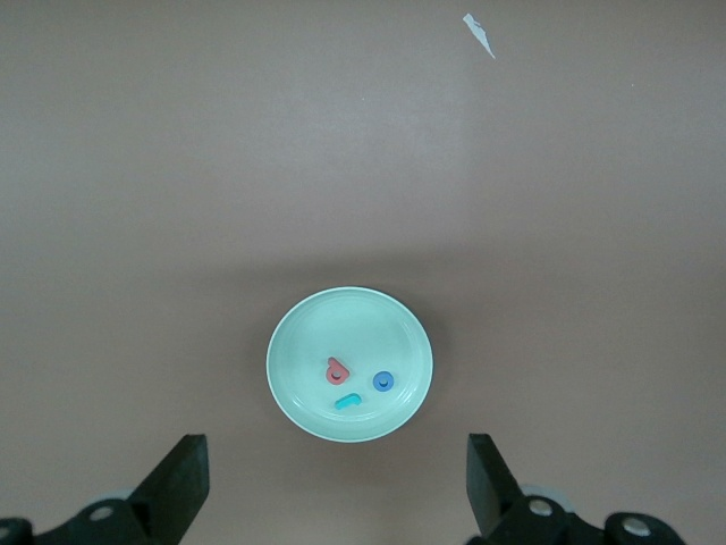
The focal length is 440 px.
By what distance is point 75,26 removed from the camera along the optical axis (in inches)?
18.52

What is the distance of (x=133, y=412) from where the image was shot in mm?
559

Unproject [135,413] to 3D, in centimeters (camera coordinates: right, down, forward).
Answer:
(-29.6, 17.5, 56.0)

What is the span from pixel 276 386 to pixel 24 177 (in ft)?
1.23

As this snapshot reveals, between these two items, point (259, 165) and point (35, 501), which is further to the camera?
point (35, 501)

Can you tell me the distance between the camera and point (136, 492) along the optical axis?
0.11 metres

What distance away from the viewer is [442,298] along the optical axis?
21.10 inches

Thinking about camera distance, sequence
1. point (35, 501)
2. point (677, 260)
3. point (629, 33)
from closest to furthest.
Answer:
point (629, 33), point (677, 260), point (35, 501)

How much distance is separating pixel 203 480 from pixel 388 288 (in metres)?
0.40

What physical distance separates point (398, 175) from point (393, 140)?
40 mm

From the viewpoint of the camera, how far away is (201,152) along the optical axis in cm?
49.6

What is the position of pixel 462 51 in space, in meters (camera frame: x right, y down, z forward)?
(0.105, -0.248, 0.481)

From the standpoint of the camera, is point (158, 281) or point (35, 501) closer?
point (158, 281)

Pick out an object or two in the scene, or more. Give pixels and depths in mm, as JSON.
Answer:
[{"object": "paper scrap", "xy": [479, 35], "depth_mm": 478}, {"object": "green plate", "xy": [306, 341], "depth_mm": 539}]

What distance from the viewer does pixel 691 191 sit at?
51.5 cm

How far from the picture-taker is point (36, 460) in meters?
0.57

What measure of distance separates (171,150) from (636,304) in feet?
1.92

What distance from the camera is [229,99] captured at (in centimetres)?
48.6
